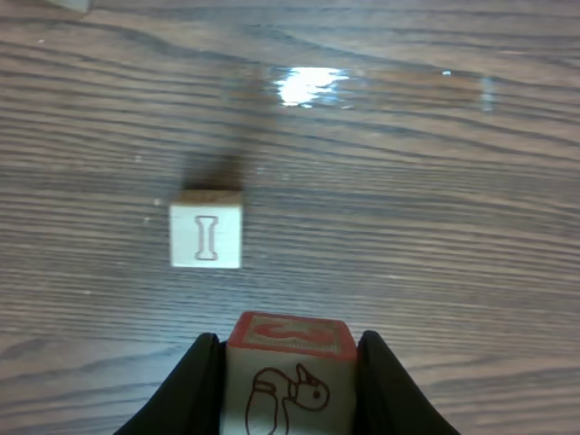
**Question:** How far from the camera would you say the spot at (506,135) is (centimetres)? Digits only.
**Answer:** 20.0

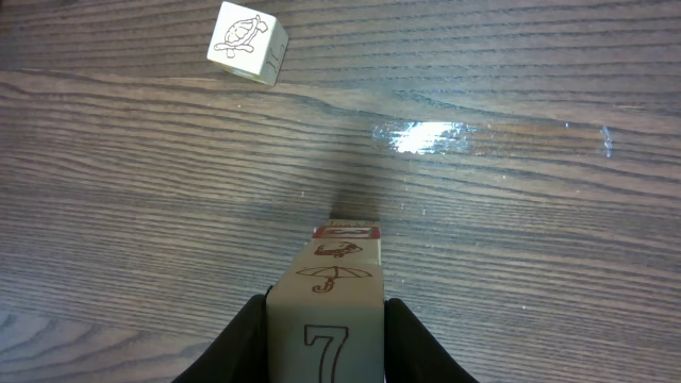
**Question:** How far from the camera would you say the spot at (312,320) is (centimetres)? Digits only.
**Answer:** 7.9

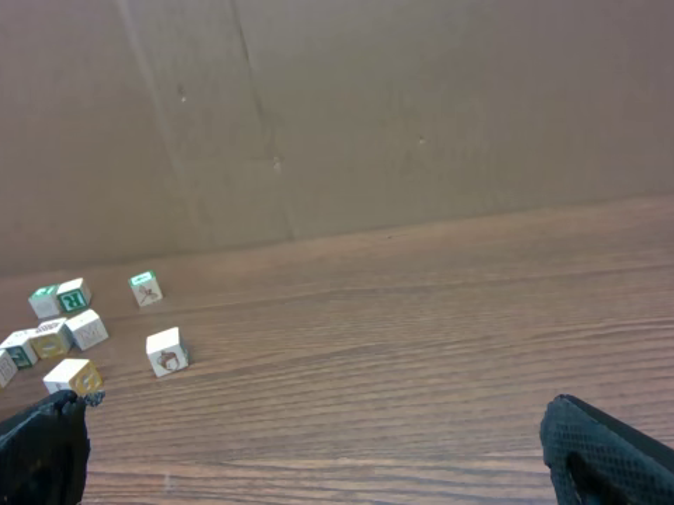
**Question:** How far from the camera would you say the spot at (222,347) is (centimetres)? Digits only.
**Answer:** 44.6

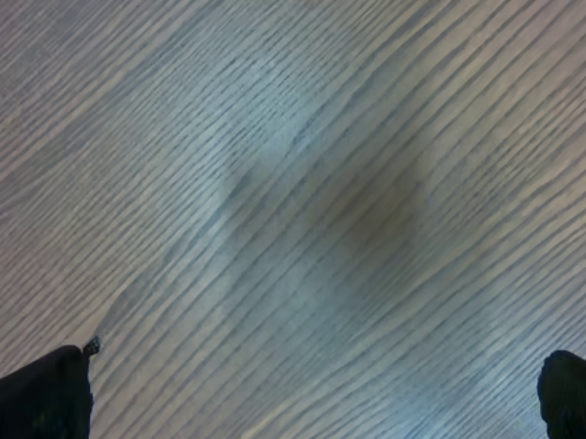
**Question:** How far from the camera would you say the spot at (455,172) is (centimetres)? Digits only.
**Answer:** 26.1

